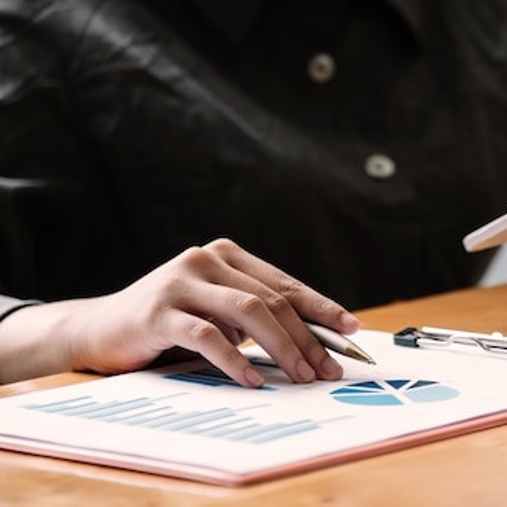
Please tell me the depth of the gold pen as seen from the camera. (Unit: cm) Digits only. 102.1
